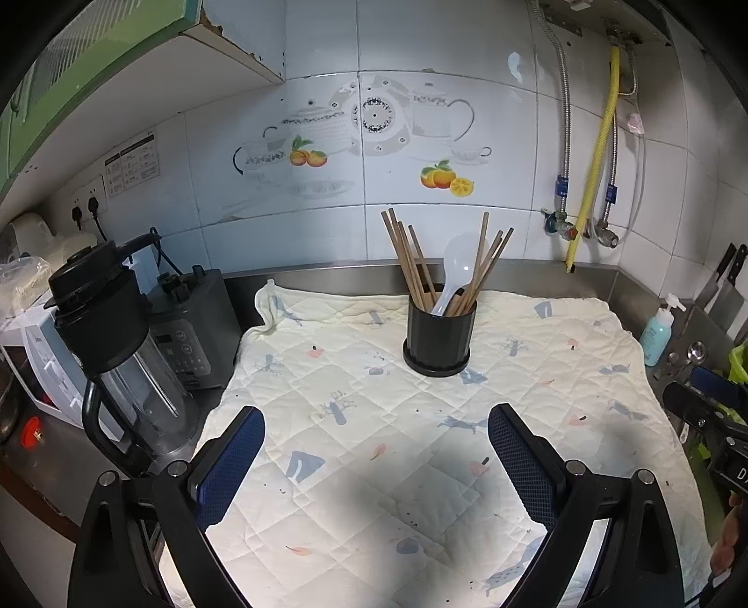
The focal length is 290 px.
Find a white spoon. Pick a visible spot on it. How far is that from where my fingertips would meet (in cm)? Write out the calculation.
Where the fingertips would meet: at (374, 399), depth ≈ 13.1 cm
White spoon: at (456, 271), depth ≈ 43.9 cm
Ahead = object depth - fingertip depth = 43.9 - 13.1 = 30.8 cm
Right of the fingertips ≈ 12.9 cm
Down from the fingertips ≈ -11.9 cm
Total distance = √(ahead² + right² + down²) = √(30.8² + 12.9² + (-11.9)²) = 35.4 cm
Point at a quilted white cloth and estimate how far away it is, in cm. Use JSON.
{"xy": [355, 421], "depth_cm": 37.7}
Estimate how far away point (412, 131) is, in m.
0.405
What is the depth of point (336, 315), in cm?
55.9
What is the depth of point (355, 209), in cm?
48.5
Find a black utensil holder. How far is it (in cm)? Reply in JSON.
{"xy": [438, 337], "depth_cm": 40.2}
